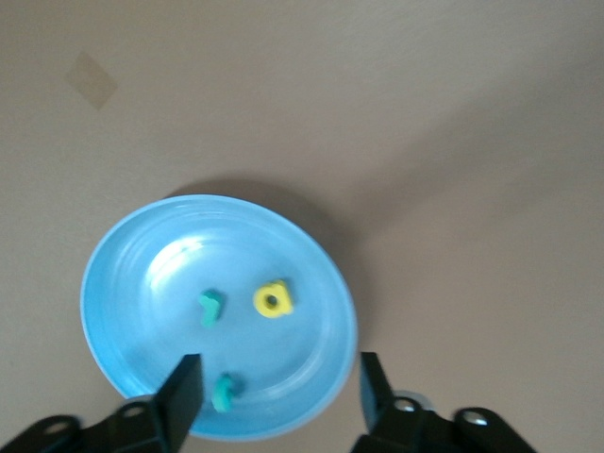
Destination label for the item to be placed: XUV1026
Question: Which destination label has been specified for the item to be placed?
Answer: The specified destination label is XUV1026.

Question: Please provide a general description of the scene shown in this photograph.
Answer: A round blue plate rests on a plain beige surface, holding one yellow letter-shaped piece and two small teal pieces. Two black gripper fingers extend into view from the bottom of the image. Soft shadows fall across the surface, and a small tan diamond-shaped mark is visible at the upper left.

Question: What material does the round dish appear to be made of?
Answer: It appears to be plastic.

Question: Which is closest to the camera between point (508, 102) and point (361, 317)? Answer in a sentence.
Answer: It looks like point (508, 102) is nearer.

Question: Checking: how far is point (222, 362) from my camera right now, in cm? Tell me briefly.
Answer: About 28.4 centimeters.

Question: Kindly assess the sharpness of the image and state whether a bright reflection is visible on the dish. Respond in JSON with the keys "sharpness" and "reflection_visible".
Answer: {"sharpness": "slightly soft", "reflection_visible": true}

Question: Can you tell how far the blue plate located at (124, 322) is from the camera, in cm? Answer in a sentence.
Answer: I'd estimate 27.2 centimeters.

